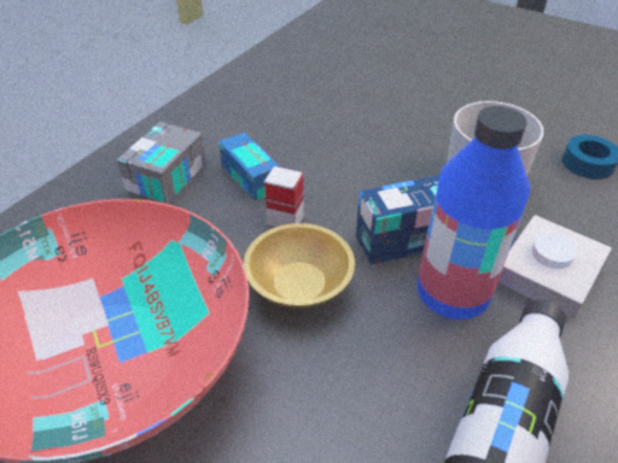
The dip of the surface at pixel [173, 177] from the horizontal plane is 90 degrees.
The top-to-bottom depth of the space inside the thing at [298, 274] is 2.4 cm.
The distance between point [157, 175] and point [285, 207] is 12.6 cm.
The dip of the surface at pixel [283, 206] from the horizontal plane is 90 degrees.
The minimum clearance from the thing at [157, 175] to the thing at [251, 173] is 1.7 cm.
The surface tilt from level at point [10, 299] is 42 degrees.
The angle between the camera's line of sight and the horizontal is 44 degrees.
